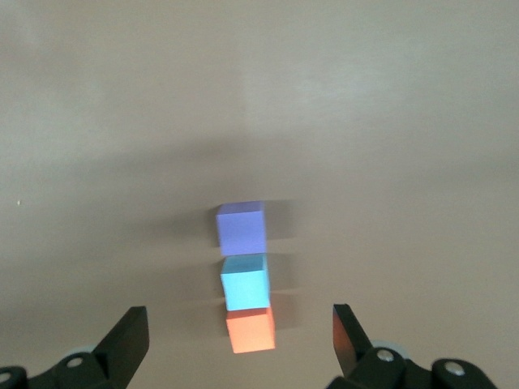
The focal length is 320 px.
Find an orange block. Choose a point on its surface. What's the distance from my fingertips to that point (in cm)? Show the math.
Where the fingertips would meet: at (240, 310), depth: about 16.4 cm
Orange block: at (251, 328), depth: about 46.6 cm
Ahead = object depth - fingertip depth = 46.6 - 16.4 = 30.2 cm
Right of the fingertips: about -0.4 cm
Down from the fingertips: about 13.8 cm
Total distance = sqrt(ahead^2 + right^2 + down^2) = sqrt(30.2^2 + (-0.4)^2 + 13.8^2) = 33.2 cm
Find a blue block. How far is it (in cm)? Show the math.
Location: (244, 275)
Edge pixels: (223, 284), (268, 279)
Size in the image = sqrt((268 - 223)^2 + (284 - 279)^2) = 45 px
Physical size: about 6.6 cm
Depth = focal length * physical size / size in the image = 320 * 6.6 / 45 = 46.9 cm
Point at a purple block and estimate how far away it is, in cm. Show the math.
Location: (240, 220)
Edge pixels: (218, 230), (264, 226)
Size in the image = sqrt((264 - 218)^2 + (230 - 226)^2) = 46 px
Physical size: about 6.3 cm
Depth = focal length * physical size / size in the image = 320 * 6.3 / 46 = 43.8 cm
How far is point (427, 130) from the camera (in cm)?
44.3
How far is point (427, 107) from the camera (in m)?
0.43
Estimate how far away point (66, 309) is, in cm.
53.6
